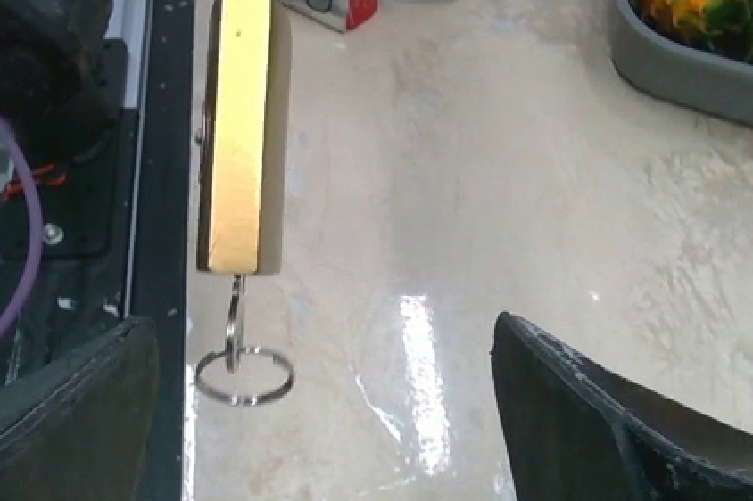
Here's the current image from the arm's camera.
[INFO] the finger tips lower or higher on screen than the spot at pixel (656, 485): Higher
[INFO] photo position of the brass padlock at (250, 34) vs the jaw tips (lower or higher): Higher
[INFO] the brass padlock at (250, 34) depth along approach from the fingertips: 2 cm
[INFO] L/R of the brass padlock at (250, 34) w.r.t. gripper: Left
